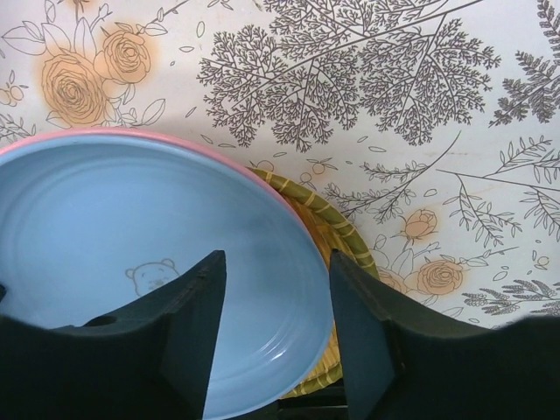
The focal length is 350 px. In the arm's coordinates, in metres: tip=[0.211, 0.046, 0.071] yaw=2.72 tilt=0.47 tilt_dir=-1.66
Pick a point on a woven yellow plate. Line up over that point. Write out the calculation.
Woven yellow plate: pixel (329, 227)
Spot straight below the gripper: (284, 237)
Error right in the picture ≈ 0.020 m
Error up in the picture ≈ -0.004 m
Picture right, in the arm's axes = (cos(yaw), sin(yaw)) = (cos(2.72), sin(2.72)) = (-0.912, 0.409)
Picture up, in the arm's axes = (-sin(yaw), cos(yaw)) = (-0.409, -0.912)
Move = error right × picture right + error up × picture up = 0.020 × (-0.912, 0.409) + (-0.004) × (-0.409, -0.912) = (-0.017, 0.012) m
New position = tip + move = (0.211, 0.046) + (-0.017, 0.012) = (0.194, 0.058) m
Distance to move = √((-0.017)² + 0.012²) = 0.021 m
Lined up already (within 0.02 m)? 0.021 ≥ 0.02, so no
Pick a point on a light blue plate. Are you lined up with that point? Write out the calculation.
Light blue plate: pixel (108, 216)
Spot straight below the gripper: (284, 237)
Error right in the picture ≈ -0.093 m
Error up in the picture ≈ 0.004 m
Picture right, in the arm's axes = (cos(yaw), sin(yaw)) = (cos(2.72), sin(2.72)) = (-0.912, 0.409)
Picture up, in the arm's axes = (-sin(yaw), cos(yaw)) = (-0.409, -0.912)
Move = error right × picture right + error up × picture up = -0.093 × (-0.912, 0.409) + 0.004 × (-0.409, -0.912) = (0.083, -0.042) m
New position = tip + move = (0.211, 0.046) + (0.083, -0.042) = (0.294, 0.004) m
Distance to move = √(0.083² + (-0.042)²) = 0.093 m
Lined up (within 0.02 m)? 0.093 ≥ 0.02, so no
